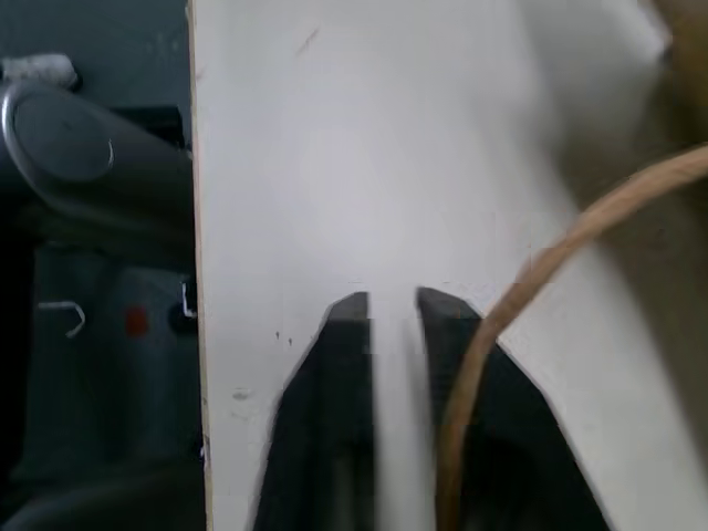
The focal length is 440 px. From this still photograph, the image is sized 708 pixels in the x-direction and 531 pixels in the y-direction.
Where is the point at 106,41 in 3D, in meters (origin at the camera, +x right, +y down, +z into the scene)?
(-0.522, -0.486, 0.928)

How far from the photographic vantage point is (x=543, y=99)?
0.166m

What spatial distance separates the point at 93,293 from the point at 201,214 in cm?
83.1

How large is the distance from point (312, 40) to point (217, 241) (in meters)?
0.091

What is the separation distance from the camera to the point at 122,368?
2.673ft

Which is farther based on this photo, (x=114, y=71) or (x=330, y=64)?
(x=114, y=71)

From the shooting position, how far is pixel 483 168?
0.152m

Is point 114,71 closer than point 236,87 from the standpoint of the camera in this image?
No

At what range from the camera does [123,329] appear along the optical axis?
83.0 cm

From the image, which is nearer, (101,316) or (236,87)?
(236,87)

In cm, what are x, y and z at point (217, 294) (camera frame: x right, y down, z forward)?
(-3.9, 0.8, 13.0)

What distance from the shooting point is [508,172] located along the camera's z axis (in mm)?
153

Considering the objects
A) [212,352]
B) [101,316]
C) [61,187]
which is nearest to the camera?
[212,352]

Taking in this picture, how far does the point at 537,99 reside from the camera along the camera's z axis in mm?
166

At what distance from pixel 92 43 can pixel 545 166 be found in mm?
1083

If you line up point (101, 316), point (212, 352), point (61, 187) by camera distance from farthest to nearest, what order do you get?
1. point (101, 316)
2. point (61, 187)
3. point (212, 352)

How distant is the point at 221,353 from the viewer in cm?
12.4

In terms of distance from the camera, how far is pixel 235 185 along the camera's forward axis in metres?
0.143

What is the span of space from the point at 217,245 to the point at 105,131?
0.211m

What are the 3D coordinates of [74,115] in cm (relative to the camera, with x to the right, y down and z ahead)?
(-17.2, -9.5, 27.1)

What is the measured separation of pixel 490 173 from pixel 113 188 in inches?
9.86

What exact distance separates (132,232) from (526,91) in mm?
286

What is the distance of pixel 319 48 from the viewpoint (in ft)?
0.549
